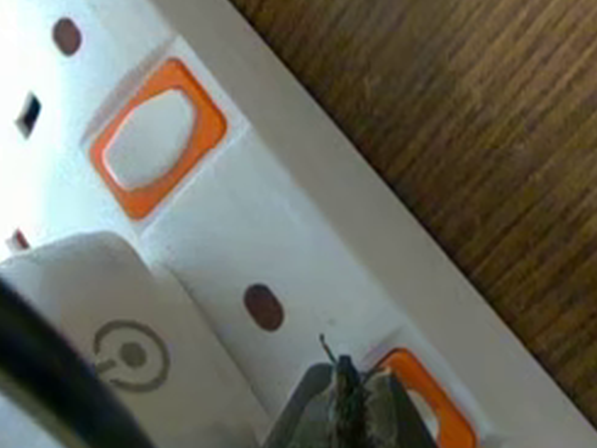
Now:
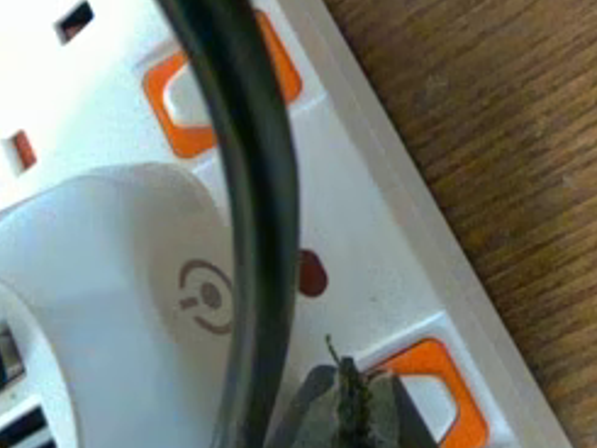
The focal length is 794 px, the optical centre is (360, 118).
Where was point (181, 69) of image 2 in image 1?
[113, 136]
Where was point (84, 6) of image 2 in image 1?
[33, 99]
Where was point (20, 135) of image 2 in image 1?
[17, 232]
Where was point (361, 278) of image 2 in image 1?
[317, 304]
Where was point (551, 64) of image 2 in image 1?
[471, 29]
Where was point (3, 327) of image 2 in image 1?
out of view
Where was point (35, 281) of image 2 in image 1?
out of view
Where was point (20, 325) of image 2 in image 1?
out of view
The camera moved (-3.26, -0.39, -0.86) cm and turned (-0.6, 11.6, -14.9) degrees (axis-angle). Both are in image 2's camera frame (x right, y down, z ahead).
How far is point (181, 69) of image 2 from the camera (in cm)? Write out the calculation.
Same point in image 1: (113, 136)
Lens distortion: small
Corrected for the turn = (113, 136) rotated by (0.6, -11.6, 14.9) degrees = (-71, 37)
Disparity in x = -71 − 181 = -252 px
Pixels from centre = -71 − 360 = -431 px
Depth = (focal length × move right − pixels from centre × move ahead) ÷ disparity = (794 × (-3.26) − (-431) × (-0.86)) ÷ (-252) = (-2588.44 − 370.66) ÷ (-252) = -2959.1 ÷ (-252) = 11.7 cm
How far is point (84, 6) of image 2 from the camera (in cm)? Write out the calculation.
Same point in image 1: (33, 99)
Lens distortion: small
Corrected for the turn = (33, 99) rotated by (0.6, -11.6, 14.9) degrees = (-154, -27)
Disparity in x = -154 − 84 = -238 px
Pixels from centre = -154 − 360 = -514 px
Depth = (focal length × move right − pixels from centre × move ahead) ÷ disparity = (794 × (-3.26) − (-514) × (-0.86)) ÷ (-238) = (-2588.44 − 442.04) ÷ (-238) = -3030.48 ÷ (-238) = 12.7 cm
